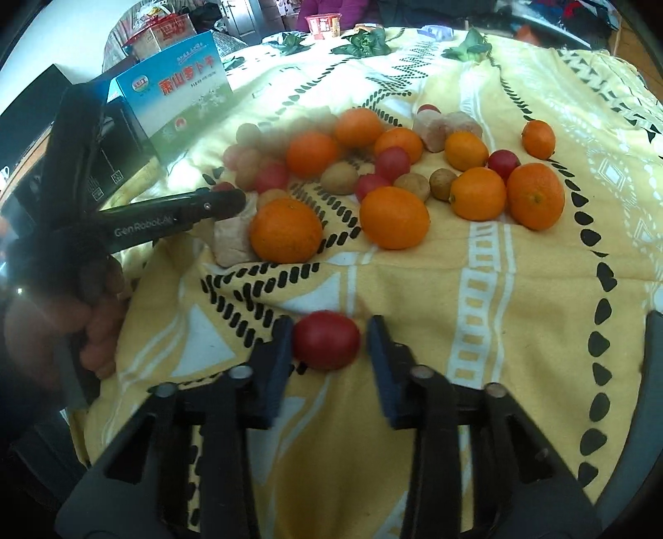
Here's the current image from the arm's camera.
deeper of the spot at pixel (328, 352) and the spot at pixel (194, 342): The spot at pixel (194, 342)
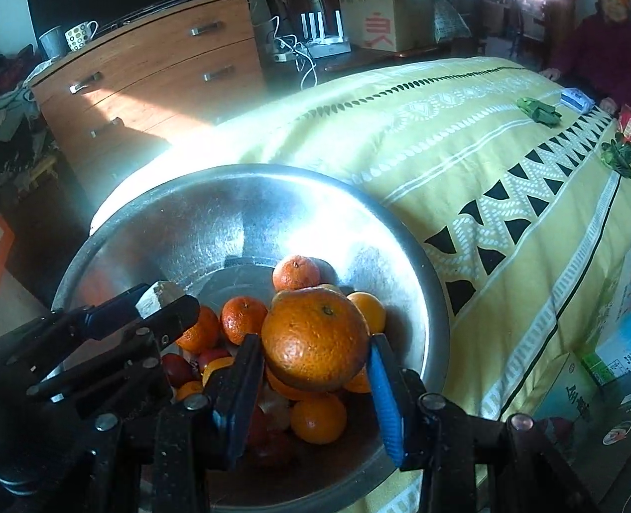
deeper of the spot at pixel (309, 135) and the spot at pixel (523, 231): The spot at pixel (309, 135)
